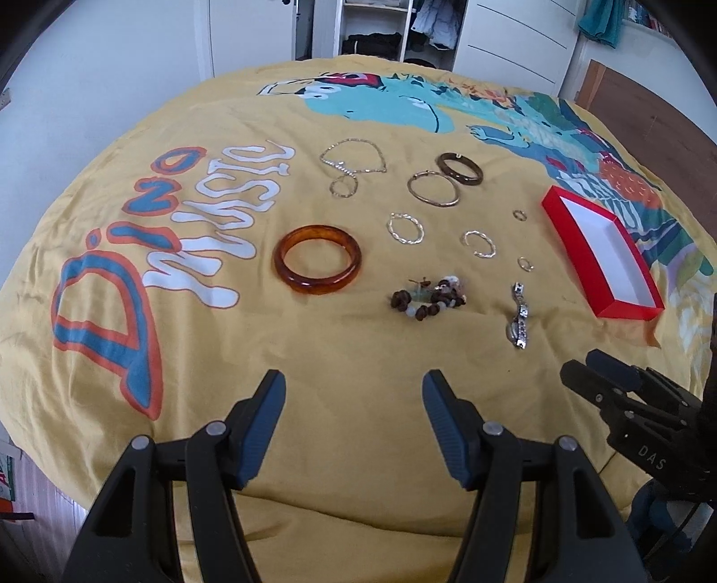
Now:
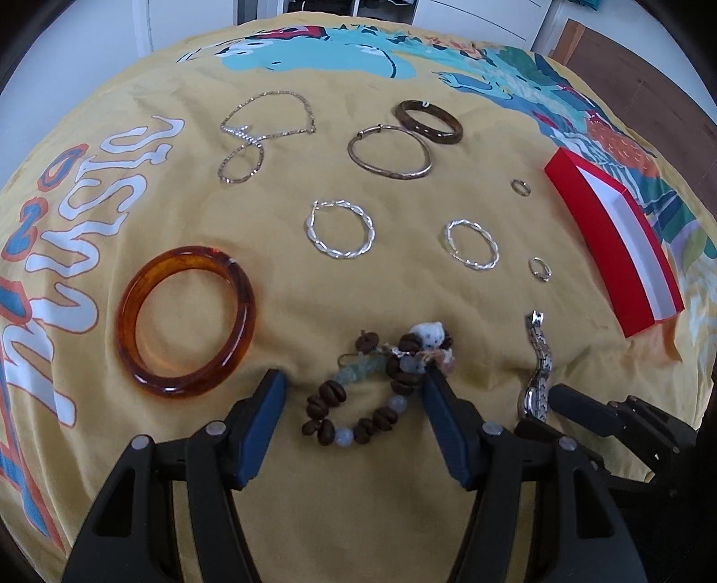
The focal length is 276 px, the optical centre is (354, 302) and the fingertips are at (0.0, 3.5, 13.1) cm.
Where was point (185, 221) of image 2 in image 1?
[316, 213]
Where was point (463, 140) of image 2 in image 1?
[483, 182]
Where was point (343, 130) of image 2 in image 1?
[404, 172]
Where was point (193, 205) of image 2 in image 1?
[319, 205]
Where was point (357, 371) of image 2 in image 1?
[416, 292]
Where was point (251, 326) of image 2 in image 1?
[359, 266]
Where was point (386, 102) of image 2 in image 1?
[431, 154]
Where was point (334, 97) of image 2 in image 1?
[397, 146]
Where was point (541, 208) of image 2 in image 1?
[533, 229]
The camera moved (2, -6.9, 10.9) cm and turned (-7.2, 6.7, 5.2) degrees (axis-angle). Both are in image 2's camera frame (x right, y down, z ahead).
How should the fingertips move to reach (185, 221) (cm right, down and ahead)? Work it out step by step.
Same point in image 1: (316, 213)
Lens distortion: too large to triangulate
Depth ≈ 13.4 cm
Right of the camera ≈ -9.9 cm
Down from the camera ≈ -4.7 cm
From the fingertips = (right, down, depth) − fingertips = (-9.9, -4.7, 13.4) − (0.0, 3.5, 13.1) = (-9.9, -8.2, 0.3) cm
Would the fingertips close on that exact spot? no
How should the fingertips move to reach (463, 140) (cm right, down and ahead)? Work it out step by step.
Same point in image 1: (483, 182)
Lens distortion: too large to triangulate
Depth ≈ 22.9 cm
Right of the camera ≈ 11.1 cm
Down from the camera ≈ -16.5 cm
From the fingertips = (right, down, depth) − fingertips = (11.1, -16.5, 22.9) − (0.0, 3.5, 13.1) = (11.1, -20.0, 9.8) cm
Would the fingertips close on that exact spot? no
